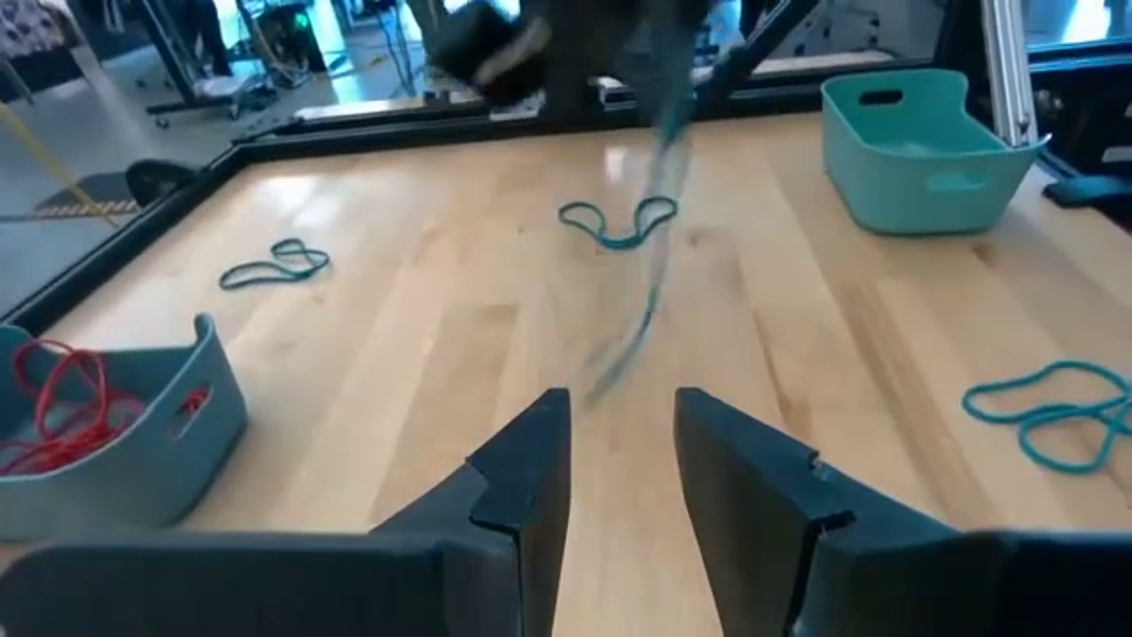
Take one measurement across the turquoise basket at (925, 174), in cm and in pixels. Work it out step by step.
Actual span ≈ 13.3 cm
Edges: (823, 152), (1037, 152)
Apparent span = 1037 − 823 = 214 px
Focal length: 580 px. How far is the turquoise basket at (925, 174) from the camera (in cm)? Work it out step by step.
Depth = focal length × actual span ÷ apparent span = 580 × 13.3 ÷ 214 = 36.0 cm
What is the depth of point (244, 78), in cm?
381.8
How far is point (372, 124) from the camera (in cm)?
63.8
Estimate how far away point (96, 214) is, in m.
2.83
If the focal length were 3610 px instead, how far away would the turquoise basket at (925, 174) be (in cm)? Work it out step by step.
Depth = focal length × actual span ÷ apparent span = 3610 × 13.3 ÷ 214 = 224.4 cm
